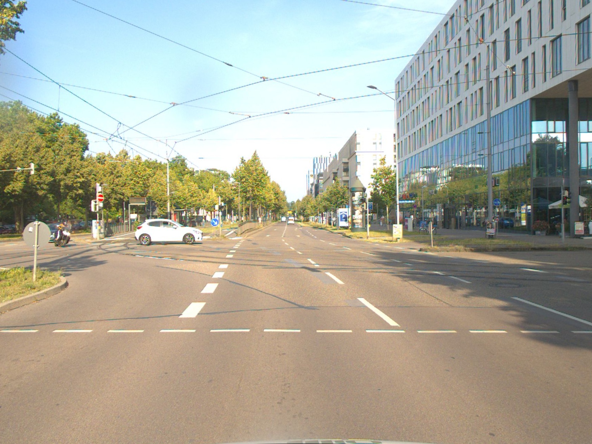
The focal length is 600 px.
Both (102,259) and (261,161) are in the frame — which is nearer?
(102,259)

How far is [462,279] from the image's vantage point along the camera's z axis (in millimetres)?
14258

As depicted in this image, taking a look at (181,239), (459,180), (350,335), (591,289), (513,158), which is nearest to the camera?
(350,335)

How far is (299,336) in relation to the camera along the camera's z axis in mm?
7763

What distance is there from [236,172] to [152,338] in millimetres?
57547

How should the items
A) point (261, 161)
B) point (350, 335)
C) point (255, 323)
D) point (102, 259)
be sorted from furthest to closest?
point (261, 161), point (102, 259), point (255, 323), point (350, 335)

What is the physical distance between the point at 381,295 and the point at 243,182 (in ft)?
177

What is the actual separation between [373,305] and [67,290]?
6449 millimetres

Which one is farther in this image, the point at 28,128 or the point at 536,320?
the point at 28,128

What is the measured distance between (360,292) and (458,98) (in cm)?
6157

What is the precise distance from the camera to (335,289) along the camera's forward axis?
12448mm

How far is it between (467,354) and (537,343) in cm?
111

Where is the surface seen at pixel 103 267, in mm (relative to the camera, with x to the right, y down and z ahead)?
(-6087, 1370, 18957)

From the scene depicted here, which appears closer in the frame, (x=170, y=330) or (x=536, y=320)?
(x=170, y=330)

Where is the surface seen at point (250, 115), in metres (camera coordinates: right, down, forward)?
(-1.97, -4.39, 25.95)

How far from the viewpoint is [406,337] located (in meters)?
7.60

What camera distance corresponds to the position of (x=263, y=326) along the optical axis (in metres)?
8.47

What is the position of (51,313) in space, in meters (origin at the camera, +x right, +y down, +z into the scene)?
(-3.90, 1.39, 9.56)

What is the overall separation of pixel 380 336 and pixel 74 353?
12.1 feet

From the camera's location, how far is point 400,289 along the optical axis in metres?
12.4

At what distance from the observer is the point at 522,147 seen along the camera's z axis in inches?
1975

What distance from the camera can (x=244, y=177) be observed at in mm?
64674

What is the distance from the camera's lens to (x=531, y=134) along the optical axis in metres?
48.9
